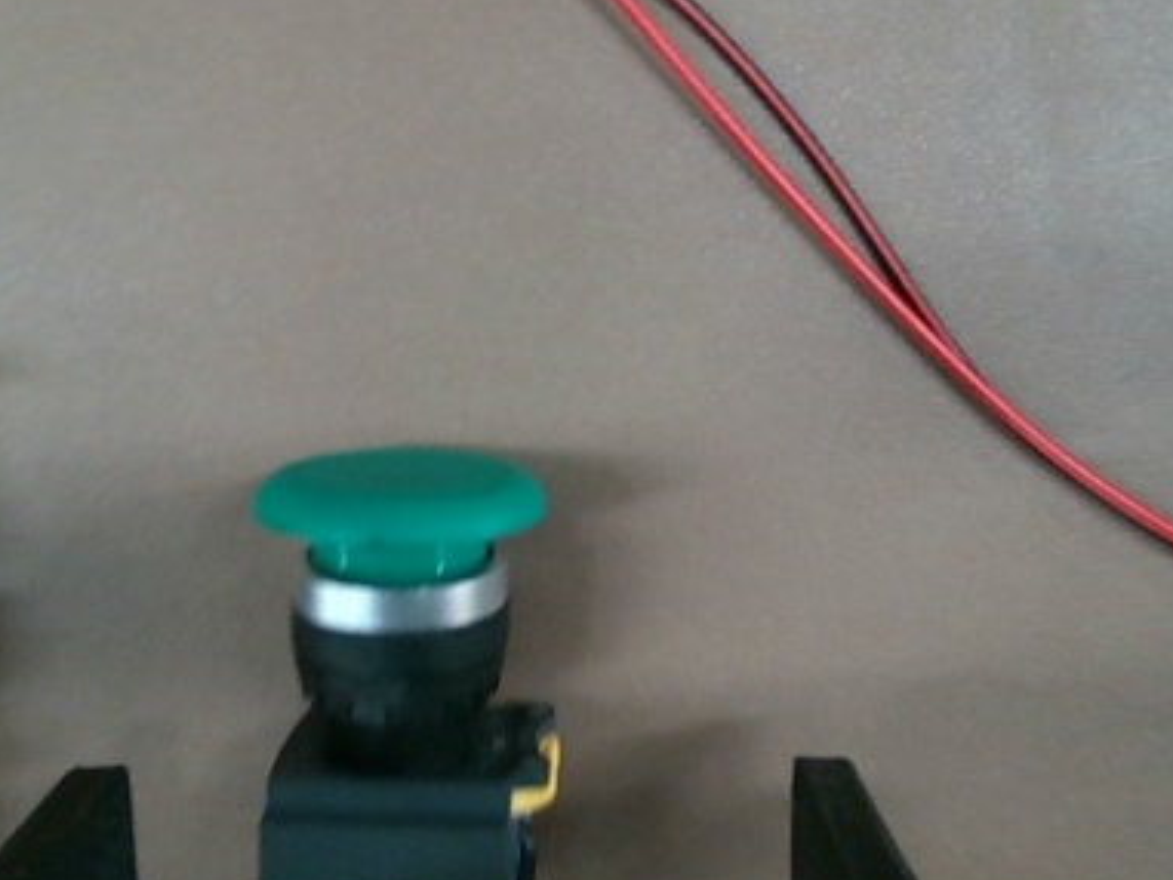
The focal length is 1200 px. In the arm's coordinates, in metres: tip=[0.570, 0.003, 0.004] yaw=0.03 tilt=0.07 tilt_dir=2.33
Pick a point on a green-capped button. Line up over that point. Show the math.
Green-capped button: at (404, 515)
Going straight down, the gripper lands at: (467, 796)
Error right in the image ≈ -0.006 m
Error up in the image ≈ 0.041 m
Image right, in the arm's axes = (cos(yaw), sin(yaw)) = (cos(0.03), sin(0.03)) = (1.000, 0.030)
Image up, in the arm's axes = (-sin(yaw), cos(yaw)) = (-0.030, 1.000)
Move = error right · image right + error up · image up = -0.006 · (1.000, 0.030) + 0.041 · (-0.030, 1.000) = (-0.007, 0.041) m
Goal = tip + move = (0.570, 0.003) + (-0.007, 0.041) = (0.563, 0.044) m
Distance to move = √((-0.007)² + 0.041²) = 0.042 m
Lined up before moving (within 0.02 m)? 0.042 ≥ 0.02, so no
